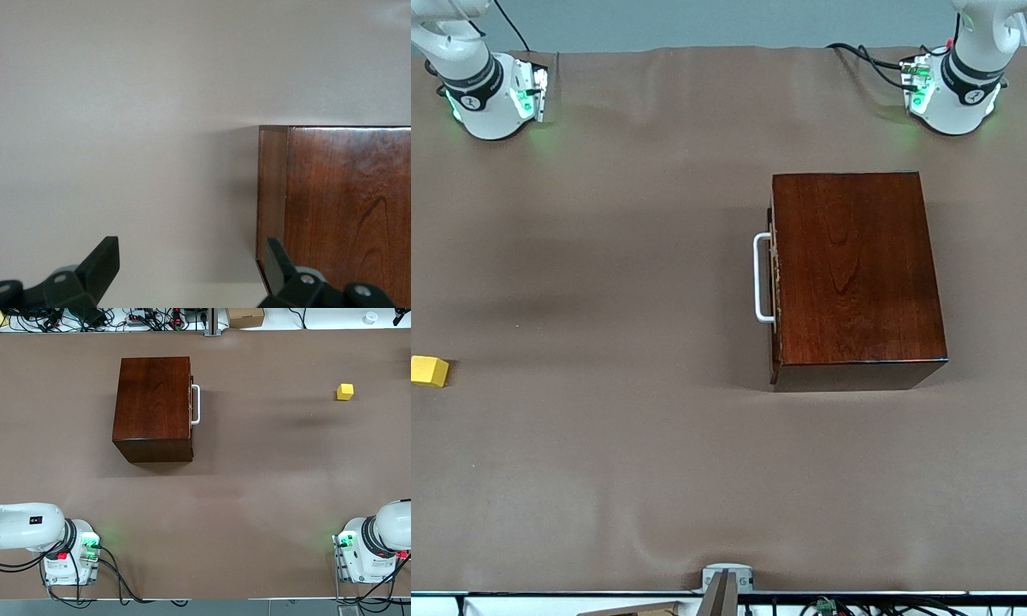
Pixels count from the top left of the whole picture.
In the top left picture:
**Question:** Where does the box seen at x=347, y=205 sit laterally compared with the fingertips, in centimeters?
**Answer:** 23.6 cm to the right to line up with the box seen at x=347, y=205.

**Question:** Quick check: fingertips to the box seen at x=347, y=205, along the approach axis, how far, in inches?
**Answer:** Approx. 9.2 in.

